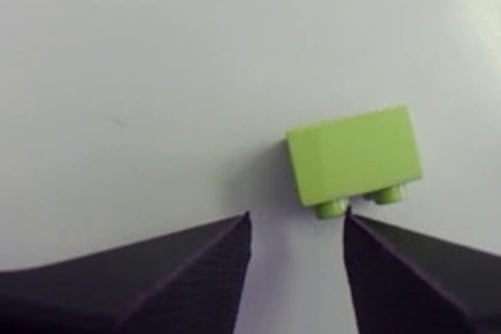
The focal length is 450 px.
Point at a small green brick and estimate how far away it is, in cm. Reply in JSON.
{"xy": [356, 156], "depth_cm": 10.7}
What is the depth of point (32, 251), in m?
0.132
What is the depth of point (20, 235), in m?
0.132
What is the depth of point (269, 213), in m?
0.137
